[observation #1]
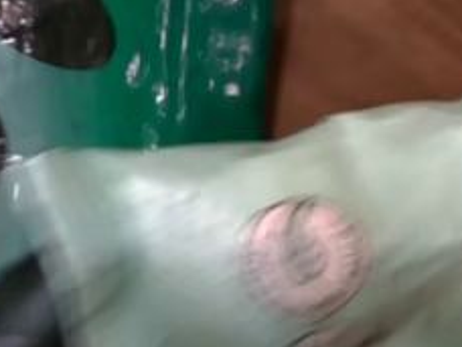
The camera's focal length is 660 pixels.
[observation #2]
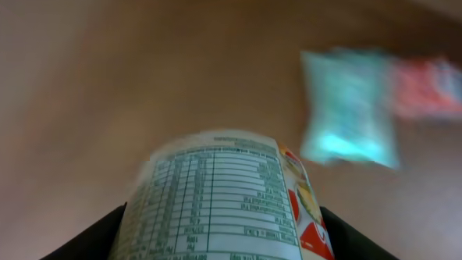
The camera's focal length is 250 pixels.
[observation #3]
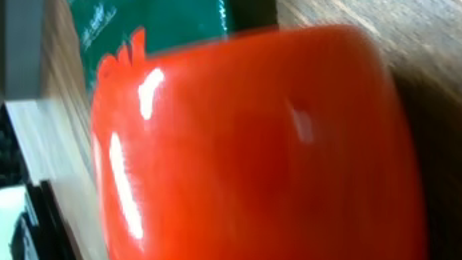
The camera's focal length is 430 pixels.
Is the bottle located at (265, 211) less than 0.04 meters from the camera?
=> No.
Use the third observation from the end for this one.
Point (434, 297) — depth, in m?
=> 0.083 meters.
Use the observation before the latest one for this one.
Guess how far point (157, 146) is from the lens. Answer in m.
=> I'd say 0.327 meters.
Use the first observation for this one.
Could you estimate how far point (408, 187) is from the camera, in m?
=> 0.082 meters.
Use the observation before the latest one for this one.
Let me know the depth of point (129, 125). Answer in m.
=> Estimated at 0.337 meters.
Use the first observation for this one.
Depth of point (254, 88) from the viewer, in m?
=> The camera is 0.100 meters from point (254, 88).
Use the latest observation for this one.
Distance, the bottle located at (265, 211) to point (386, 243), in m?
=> Just about 0.022 meters.
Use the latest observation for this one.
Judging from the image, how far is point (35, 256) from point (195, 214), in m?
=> Around 0.342 meters.
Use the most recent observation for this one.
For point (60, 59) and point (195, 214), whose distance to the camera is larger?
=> Point (60, 59) is more distant.
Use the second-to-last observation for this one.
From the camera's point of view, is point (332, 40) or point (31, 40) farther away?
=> point (31, 40)
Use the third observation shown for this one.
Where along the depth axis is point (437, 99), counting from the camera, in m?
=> Depth: 0.088 meters.
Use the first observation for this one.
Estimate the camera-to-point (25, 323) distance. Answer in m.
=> 0.089 meters, roughly.
